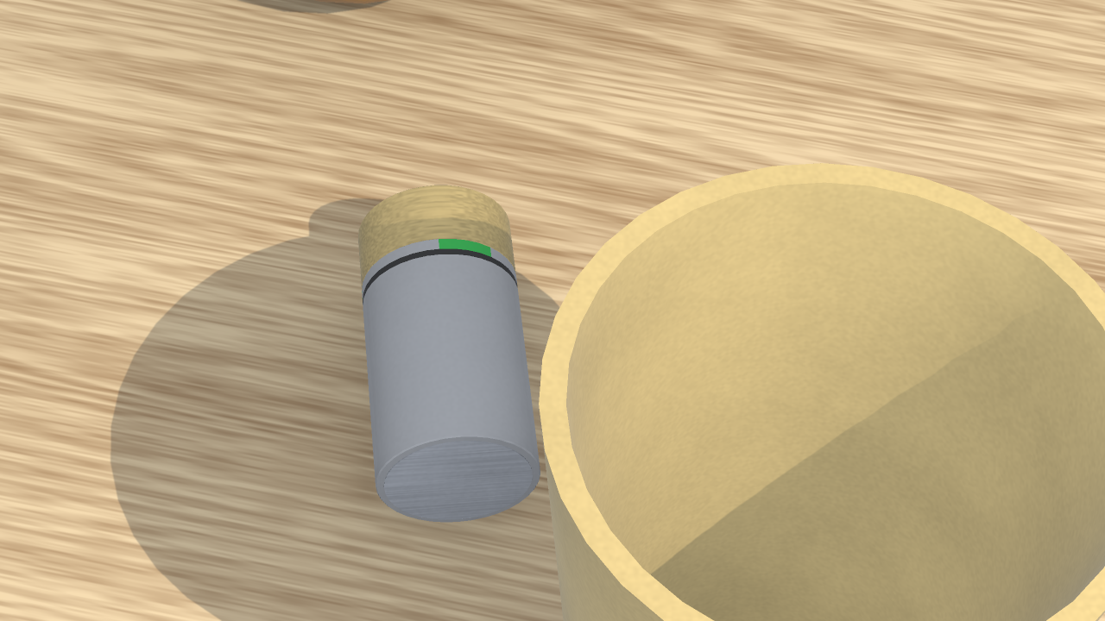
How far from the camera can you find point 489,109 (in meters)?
0.393

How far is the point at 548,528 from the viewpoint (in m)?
0.341

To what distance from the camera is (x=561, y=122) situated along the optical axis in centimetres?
39.2

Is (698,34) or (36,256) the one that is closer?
(36,256)

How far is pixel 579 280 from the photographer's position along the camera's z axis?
0.789 ft

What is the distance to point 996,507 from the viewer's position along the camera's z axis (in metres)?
0.270

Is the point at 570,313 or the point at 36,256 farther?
the point at 36,256

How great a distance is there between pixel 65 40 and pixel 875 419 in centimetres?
19.2

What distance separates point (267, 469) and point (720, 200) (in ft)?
0.406

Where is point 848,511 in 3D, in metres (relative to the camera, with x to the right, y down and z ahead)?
(0.042, 0.028, 0.295)

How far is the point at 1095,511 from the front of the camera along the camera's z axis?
0.794ft

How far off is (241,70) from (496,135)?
50 mm

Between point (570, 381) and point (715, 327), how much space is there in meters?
0.036

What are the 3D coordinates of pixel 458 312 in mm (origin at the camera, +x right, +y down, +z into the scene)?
(-15, 0, 333)

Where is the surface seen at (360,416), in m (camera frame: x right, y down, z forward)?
(-0.032, 0.018, 0.352)

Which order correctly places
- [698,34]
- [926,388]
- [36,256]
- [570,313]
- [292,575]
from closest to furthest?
[570,313] < [926,388] < [292,575] < [36,256] < [698,34]

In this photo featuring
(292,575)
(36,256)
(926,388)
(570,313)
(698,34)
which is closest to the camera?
(570,313)

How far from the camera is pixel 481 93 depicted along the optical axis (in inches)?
15.57

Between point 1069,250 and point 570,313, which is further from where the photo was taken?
point 1069,250

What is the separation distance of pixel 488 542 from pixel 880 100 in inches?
4.79

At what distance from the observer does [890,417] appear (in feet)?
0.914

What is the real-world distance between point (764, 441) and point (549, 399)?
6.4 centimetres

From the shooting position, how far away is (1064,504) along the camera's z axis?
25.2cm
